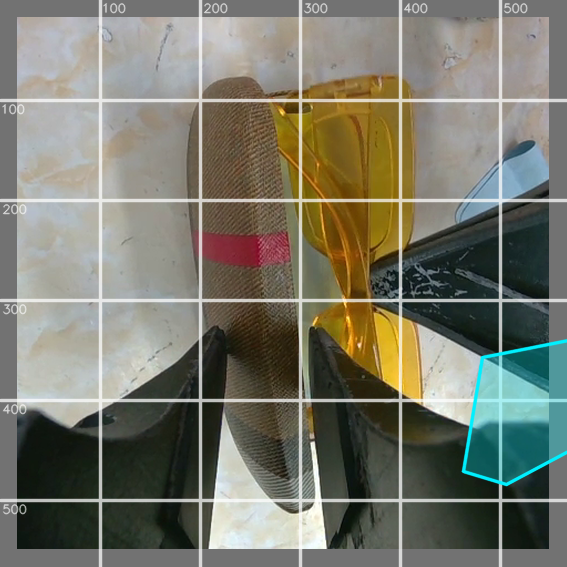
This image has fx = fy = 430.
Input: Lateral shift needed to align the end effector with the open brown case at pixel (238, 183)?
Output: left: 0.9 centimetres
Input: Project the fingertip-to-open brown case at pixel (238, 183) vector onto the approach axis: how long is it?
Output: 2.2 centimetres
